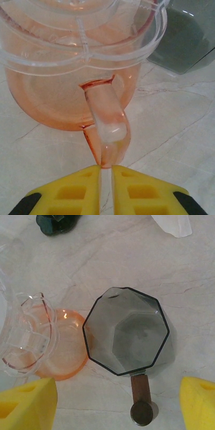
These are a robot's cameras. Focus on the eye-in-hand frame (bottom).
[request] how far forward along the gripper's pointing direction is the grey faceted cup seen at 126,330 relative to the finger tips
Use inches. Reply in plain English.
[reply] Approximately 4.0 inches.
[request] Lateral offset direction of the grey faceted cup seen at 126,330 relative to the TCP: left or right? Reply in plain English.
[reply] Pretty sure it's right.
